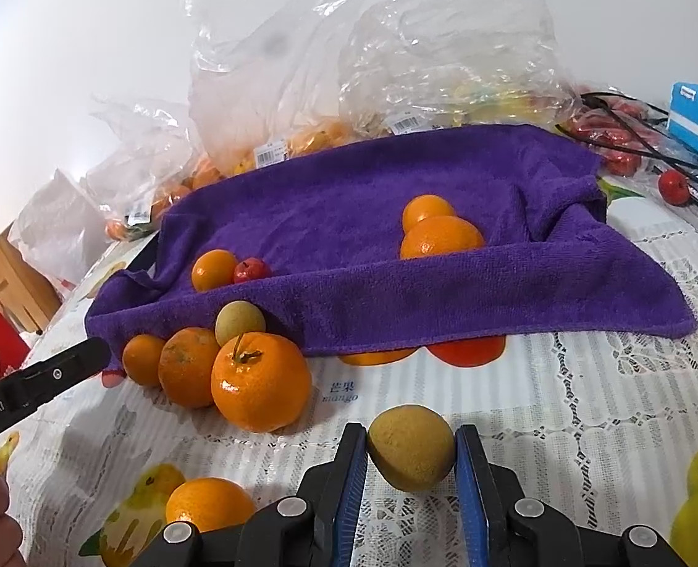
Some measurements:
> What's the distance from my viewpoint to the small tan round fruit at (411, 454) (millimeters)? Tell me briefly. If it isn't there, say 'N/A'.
About 99 mm from the camera.
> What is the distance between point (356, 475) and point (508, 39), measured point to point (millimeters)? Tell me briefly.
Around 306 mm, point to point.
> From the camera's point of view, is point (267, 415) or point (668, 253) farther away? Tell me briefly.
Looks like point (668, 253).
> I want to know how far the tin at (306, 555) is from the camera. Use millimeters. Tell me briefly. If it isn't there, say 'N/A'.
N/A
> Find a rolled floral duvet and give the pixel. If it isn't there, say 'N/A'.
N/A
